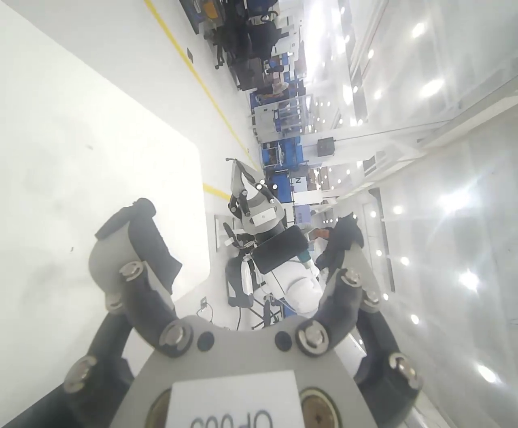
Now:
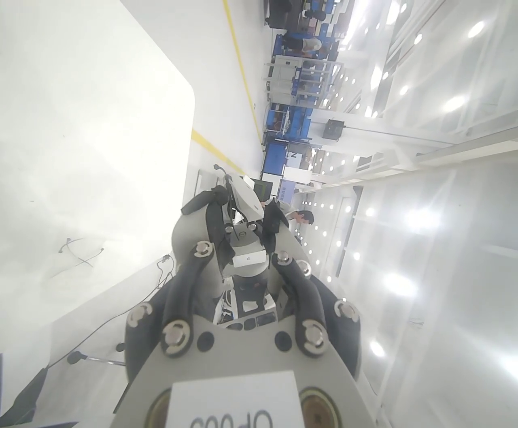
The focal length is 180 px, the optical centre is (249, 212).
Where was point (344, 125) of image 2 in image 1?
[335, 139]
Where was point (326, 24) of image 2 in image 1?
[287, 72]
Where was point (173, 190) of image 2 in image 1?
[196, 224]
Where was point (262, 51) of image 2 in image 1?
[242, 108]
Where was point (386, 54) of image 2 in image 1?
[348, 74]
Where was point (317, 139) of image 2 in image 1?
[314, 159]
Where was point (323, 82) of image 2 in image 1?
[301, 113]
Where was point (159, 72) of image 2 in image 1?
[169, 139]
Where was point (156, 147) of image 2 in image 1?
[177, 191]
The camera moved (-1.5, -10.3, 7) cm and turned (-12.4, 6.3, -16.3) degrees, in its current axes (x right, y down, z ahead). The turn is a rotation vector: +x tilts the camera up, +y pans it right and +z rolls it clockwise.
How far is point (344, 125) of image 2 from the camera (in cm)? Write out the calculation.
In image 1: (335, 139)
Lens distortion: small
Corrected for the turn = (335, 139) rotated by (12.4, -6.3, 16.3) degrees = (342, 122)
Shift in y = 122 - 125 = -3 px, too small to triangulate
Depth ~ 476.1 cm
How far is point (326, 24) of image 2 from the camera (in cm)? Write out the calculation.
In image 1: (287, 72)
Lens distortion: small
Corrected for the turn = (287, 72) rotated by (12.4, -6.3, 16.3) degrees = (323, 21)
Shift in x = 323 - 326 = -3 px, too small to triangulate
Depth ~ 373.8 cm
